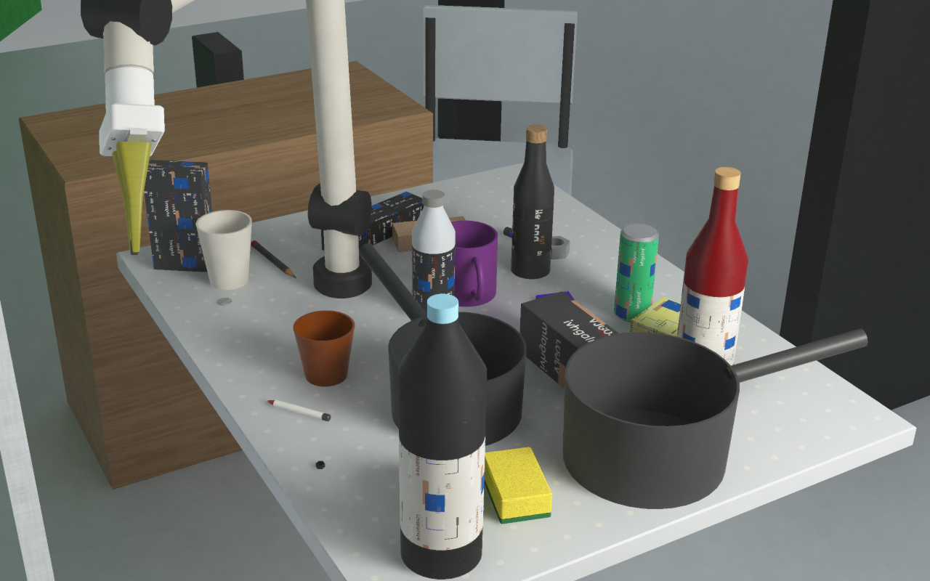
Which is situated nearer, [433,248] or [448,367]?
[448,367]

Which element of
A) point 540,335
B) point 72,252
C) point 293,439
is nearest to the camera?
point 293,439

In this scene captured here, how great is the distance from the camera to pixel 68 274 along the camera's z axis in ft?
9.018

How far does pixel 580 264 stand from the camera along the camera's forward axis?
192.7 cm

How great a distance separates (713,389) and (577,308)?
0.233 metres

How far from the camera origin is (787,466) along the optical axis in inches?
58.66

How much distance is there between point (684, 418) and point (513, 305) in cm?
35.3

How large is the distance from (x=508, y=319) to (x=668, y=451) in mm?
457

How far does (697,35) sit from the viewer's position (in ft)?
19.523

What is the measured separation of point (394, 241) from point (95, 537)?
1.240 m

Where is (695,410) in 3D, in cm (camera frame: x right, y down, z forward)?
(28.5, 14.8, 154.5)

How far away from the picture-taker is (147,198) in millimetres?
1836

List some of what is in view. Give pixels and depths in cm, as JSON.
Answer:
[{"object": "can", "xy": [636, 270], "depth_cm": 173.3}, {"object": "bottle", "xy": [433, 250], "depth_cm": 170.9}]

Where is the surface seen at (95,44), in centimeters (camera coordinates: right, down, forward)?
(-168.8, -112.4, 572.3)

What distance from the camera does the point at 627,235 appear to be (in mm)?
1720

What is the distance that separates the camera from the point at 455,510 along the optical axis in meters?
1.270

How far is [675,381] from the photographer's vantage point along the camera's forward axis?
1549 millimetres

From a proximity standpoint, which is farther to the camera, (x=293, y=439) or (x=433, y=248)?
(x=433, y=248)
